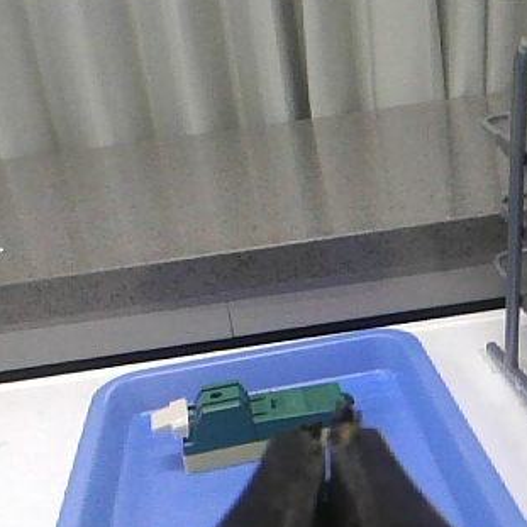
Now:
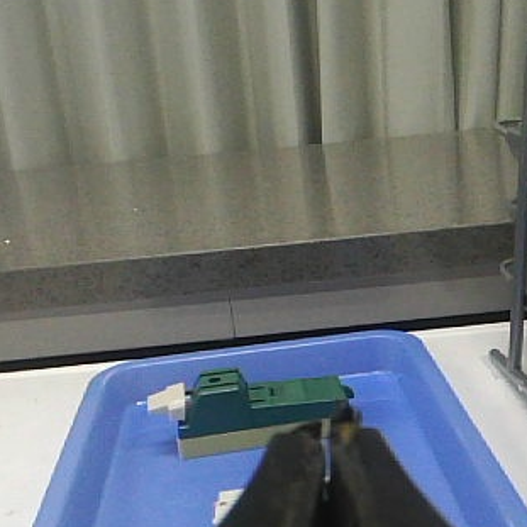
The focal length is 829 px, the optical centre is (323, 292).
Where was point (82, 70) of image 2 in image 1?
[63, 54]
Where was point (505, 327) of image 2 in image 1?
[502, 317]
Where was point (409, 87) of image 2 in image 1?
[396, 57]
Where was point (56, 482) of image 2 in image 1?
[68, 510]
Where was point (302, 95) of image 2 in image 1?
[288, 70]
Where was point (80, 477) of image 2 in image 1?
[91, 502]
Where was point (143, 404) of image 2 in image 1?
[147, 417]
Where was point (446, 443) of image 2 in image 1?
[447, 452]
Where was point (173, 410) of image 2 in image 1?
[177, 428]
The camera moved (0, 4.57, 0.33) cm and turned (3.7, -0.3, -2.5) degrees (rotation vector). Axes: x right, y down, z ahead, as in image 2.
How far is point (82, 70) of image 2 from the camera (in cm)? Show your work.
Same point in image 1: (63, 54)
Lens distortion: small
Without the rotation = (63, 54) rotated by (-3.7, 0.3, 2.5) degrees = (81, 101)
Shift in y = 101 - 70 = 31 px
Pixels from centre = 101 - 292 = -191 px
Depth = (focal length * move down - pixels from centre * move ahead) / shift = (829 * 4.57 - (-191) * 0.33) / 31 = (3788.53 - (-63.03)) / 31 = 3851.56 / 31 = 124.2 cm
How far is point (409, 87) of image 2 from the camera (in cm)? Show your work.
Same point in image 1: (396, 57)
Lens distortion: small
Without the rotation = (396, 57) rotated by (-3.7, 0.3, 2.5) degrees = (408, 117)
Shift in y = 117 - 87 = 30 px
Pixels from centre = 117 - 292 = -175 px
Depth = (focal length * move down - pixels from centre * move ahead) / shift = (829 * 4.57 - (-175) * 0.33) / 30 = (3788.53 - (-57.75)) / 30 = 3846.28 / 30 = 128.2 cm
